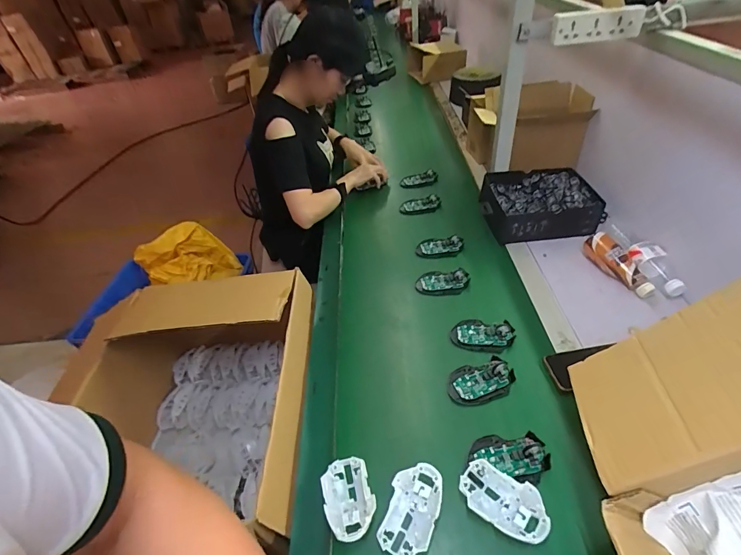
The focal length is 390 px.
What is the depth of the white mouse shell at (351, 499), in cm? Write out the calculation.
Edges: (336, 459), (360, 539)
Physical size ≈ 11.5 cm
Size in the image = √((360 − 336)² + (539 − 459)²) = 84 px
Distance from the camera = focal length × physical size / size in the image = 390 × 11.5 / 84 = 53.4 cm
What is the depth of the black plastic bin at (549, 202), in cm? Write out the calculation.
Edges: (482, 211), (605, 202)
Physical size ≈ 31.3 cm
Size in the image = √((605 − 482)² + (211 − 202)²) = 123 px
Distance from the camera = focal length × physical size / size in the image = 390 × 31.3 / 123 = 99.2 cm
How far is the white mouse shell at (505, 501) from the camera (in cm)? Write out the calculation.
Edges: (461, 474), (549, 533)
Physical size ≈ 14.1 cm
Size in the image = √((549 − 461)² + (533 − 474)²) = 106 px
Distance from the camera = focal length × physical size / size in the image = 390 × 14.1 / 106 = 51.9 cm
